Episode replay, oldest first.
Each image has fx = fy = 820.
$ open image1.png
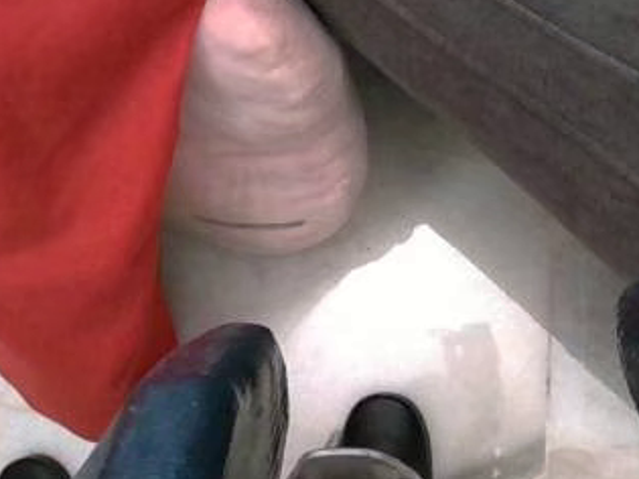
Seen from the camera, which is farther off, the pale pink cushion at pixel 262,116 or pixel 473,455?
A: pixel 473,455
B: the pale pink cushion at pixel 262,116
A
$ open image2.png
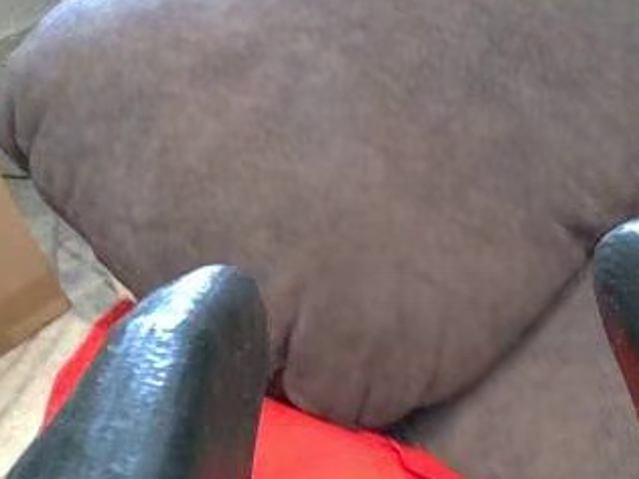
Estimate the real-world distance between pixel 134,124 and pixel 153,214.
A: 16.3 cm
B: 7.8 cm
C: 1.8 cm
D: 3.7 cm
D
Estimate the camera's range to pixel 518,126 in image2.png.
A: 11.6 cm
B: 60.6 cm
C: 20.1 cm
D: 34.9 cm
D
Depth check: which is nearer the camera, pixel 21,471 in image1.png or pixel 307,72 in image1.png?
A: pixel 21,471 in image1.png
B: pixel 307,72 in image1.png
B
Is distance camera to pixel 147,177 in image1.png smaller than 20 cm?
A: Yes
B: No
B
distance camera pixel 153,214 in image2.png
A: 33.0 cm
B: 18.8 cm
A
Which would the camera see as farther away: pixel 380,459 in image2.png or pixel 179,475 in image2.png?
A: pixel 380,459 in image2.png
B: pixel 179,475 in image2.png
A
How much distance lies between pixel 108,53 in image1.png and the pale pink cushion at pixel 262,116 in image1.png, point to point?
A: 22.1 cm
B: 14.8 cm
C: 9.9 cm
C
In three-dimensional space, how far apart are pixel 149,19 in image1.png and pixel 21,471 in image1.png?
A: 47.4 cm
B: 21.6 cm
A
